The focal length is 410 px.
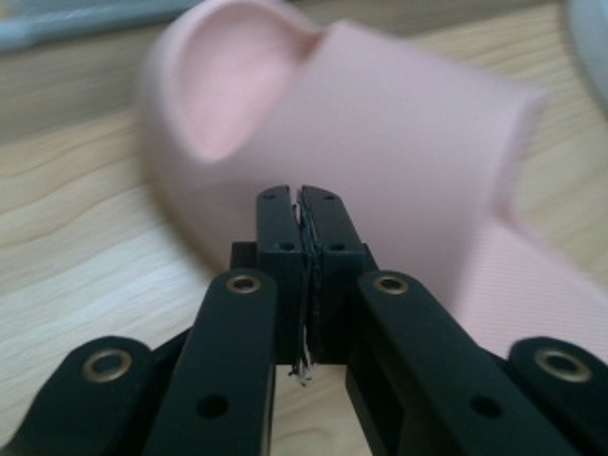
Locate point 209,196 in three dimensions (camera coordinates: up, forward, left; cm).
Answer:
(1.0, 13.3, 3.1)

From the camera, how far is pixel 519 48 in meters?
0.299

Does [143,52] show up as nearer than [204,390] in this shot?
No

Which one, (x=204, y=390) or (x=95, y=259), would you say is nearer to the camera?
(x=204, y=390)

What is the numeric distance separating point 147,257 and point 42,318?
0.131 ft

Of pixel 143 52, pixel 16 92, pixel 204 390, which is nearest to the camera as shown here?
pixel 204 390

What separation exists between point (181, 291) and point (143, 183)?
47mm

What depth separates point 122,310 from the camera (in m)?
0.140

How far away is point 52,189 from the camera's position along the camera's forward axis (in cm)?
14.8

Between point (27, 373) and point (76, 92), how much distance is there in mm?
114

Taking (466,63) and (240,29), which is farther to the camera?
(466,63)

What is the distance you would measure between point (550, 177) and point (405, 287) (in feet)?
0.714

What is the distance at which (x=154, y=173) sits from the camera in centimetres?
16.3

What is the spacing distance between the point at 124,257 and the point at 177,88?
6.5 centimetres

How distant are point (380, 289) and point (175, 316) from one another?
95 millimetres

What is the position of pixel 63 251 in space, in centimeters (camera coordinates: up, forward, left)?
(-0.9, 14.1, 8.6)

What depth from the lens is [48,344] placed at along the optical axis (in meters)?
0.128

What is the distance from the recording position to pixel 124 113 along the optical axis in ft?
0.562

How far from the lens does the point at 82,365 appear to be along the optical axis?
0.058m

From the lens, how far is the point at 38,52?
0.552 ft

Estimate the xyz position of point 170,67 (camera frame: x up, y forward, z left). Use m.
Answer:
(0.057, 0.143, 0.048)

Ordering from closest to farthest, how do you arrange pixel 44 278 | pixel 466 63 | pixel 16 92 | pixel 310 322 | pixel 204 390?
pixel 204 390, pixel 310 322, pixel 44 278, pixel 16 92, pixel 466 63

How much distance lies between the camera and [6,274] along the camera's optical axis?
131 mm
